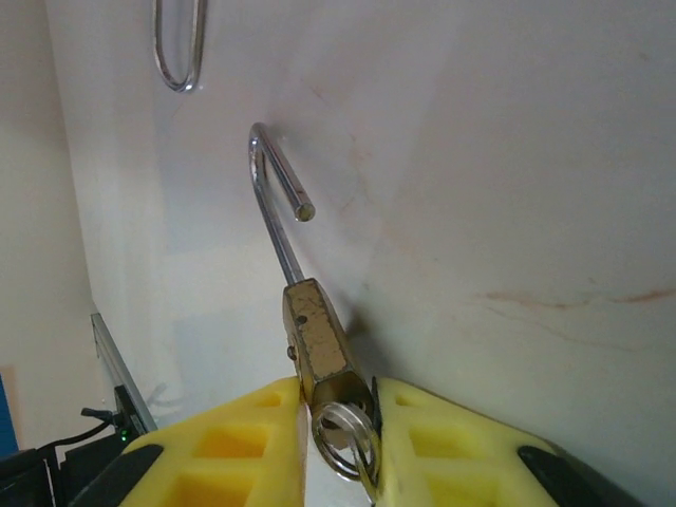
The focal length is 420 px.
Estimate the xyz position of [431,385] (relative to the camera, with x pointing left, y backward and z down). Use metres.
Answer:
(-0.020, -0.086, 0.027)

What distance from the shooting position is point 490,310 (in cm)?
7.2

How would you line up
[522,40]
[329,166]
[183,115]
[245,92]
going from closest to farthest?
[522,40], [329,166], [245,92], [183,115]

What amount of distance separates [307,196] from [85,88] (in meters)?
0.37

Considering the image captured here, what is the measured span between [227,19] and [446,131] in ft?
0.32

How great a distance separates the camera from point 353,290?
10.2 centimetres

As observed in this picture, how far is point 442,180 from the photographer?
0.08 m

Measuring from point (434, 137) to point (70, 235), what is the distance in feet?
2.18

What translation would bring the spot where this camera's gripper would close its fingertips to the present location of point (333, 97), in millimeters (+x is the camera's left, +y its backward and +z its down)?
(2, -3, -70)

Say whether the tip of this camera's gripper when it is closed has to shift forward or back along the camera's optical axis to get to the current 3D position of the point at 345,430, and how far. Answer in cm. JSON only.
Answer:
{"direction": "back", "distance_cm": 1.7}

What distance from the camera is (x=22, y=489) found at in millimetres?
337

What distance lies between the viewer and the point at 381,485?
0.07 metres

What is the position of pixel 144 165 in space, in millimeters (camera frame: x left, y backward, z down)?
(114, -245, -52)

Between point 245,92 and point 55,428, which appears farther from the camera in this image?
point 55,428

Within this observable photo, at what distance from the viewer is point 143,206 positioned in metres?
0.26

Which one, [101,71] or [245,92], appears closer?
[245,92]

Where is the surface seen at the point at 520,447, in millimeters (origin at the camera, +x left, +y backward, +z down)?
(-28, -63, 30)

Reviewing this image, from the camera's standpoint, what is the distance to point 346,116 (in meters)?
0.09

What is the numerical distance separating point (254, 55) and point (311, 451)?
0.405ft

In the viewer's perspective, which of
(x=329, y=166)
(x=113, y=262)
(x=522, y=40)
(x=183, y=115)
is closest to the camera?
(x=522, y=40)

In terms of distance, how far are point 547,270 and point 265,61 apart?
0.10m

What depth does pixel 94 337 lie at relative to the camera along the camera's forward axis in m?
0.65

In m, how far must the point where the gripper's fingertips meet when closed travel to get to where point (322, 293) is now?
0.03

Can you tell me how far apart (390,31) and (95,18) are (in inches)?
11.98

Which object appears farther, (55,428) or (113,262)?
(55,428)

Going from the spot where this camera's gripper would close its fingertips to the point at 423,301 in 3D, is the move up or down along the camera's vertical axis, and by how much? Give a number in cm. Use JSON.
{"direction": "up", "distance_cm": 2.4}

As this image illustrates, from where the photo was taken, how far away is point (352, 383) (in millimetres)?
80
